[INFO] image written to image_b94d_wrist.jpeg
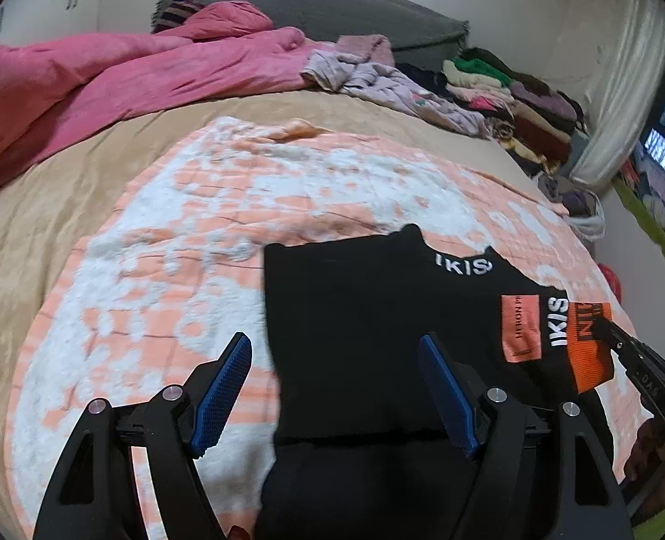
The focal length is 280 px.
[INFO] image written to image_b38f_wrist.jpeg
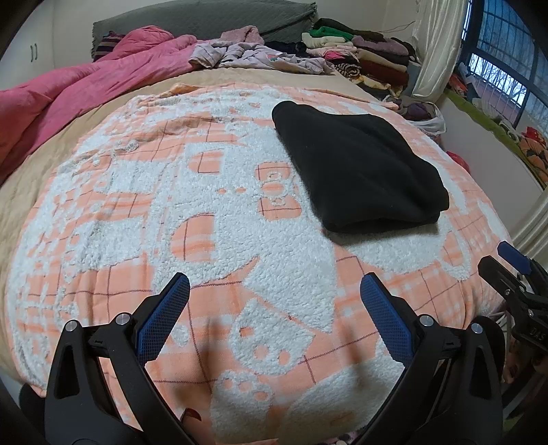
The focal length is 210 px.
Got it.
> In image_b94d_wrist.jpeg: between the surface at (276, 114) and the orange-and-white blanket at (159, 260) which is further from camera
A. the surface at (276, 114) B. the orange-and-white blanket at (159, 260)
A. the surface at (276, 114)
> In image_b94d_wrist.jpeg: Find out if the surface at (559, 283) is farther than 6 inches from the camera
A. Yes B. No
A. Yes
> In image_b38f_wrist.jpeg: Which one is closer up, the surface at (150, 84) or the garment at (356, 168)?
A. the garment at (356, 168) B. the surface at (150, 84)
A. the garment at (356, 168)
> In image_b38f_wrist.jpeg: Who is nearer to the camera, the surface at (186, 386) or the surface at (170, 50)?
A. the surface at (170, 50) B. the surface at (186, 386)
B. the surface at (186, 386)
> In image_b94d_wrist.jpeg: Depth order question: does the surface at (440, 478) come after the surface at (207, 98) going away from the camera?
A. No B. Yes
A. No
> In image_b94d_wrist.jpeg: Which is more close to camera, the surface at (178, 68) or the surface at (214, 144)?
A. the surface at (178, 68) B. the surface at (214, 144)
B. the surface at (214, 144)
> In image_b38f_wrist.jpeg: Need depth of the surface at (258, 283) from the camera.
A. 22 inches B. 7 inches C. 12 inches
B. 7 inches
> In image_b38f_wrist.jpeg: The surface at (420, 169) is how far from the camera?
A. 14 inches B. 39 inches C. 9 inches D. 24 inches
C. 9 inches
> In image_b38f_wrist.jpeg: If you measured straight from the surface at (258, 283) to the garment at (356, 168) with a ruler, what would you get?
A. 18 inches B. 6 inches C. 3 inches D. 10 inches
B. 6 inches
